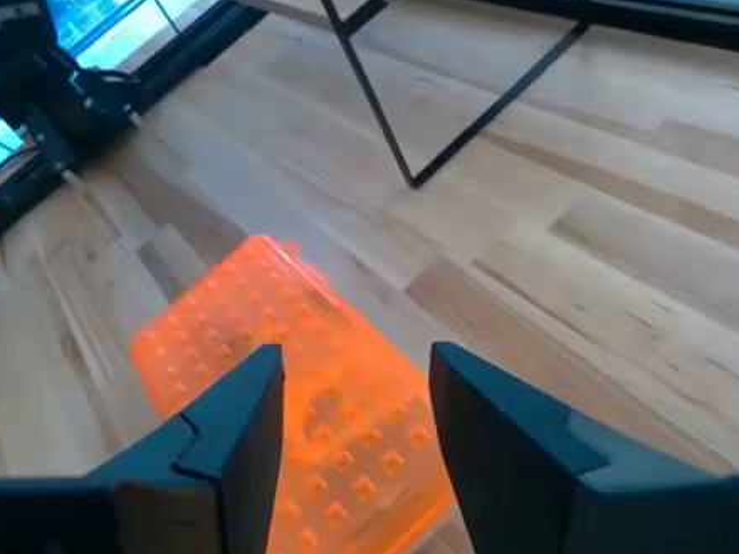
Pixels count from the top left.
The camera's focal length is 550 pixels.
[request] You're trying to reach the box @ [303, 400]. Move left or right?
[reply] Left
[request] Along the approach direction, how far is the box @ [303, 400] past the fingertips? Round it.
[reply] 15 centimeters
